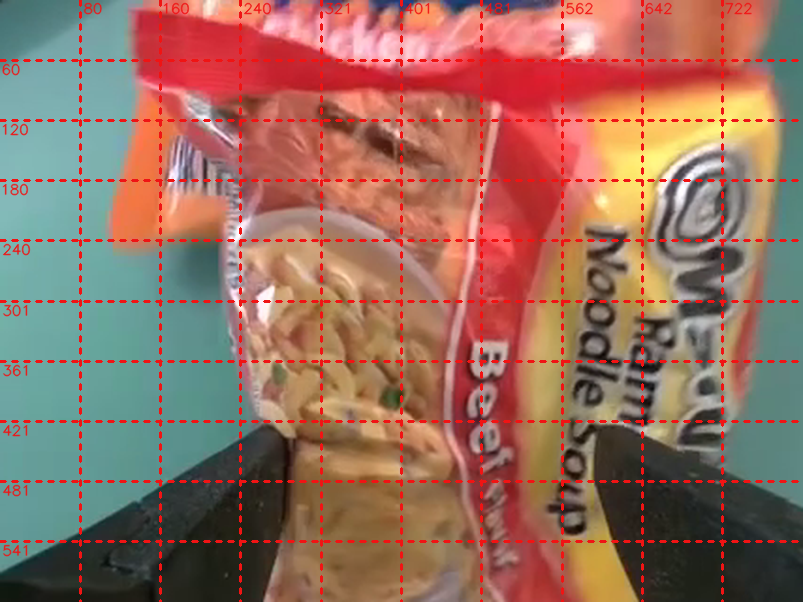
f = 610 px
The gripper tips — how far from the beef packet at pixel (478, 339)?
Estimated at 2.2 cm.
